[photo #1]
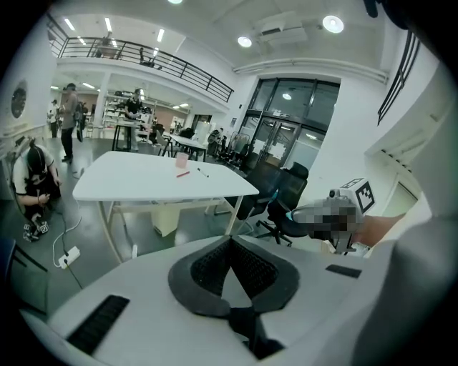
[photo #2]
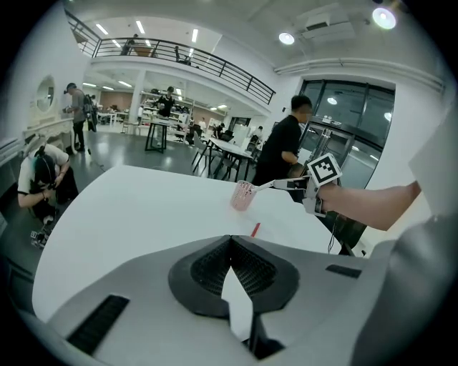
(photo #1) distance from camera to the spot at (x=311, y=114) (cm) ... 284
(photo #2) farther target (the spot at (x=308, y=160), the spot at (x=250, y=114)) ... spot at (x=250, y=114)
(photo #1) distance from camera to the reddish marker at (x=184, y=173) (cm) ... 70
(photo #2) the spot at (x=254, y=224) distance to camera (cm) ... 40
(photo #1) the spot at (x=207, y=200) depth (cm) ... 106
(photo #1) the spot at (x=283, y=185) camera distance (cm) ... 144
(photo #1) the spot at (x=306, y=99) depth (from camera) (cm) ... 289
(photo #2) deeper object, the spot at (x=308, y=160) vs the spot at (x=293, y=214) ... spot at (x=308, y=160)
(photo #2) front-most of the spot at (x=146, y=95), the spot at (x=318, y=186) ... spot at (x=318, y=186)
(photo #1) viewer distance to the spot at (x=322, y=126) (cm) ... 262
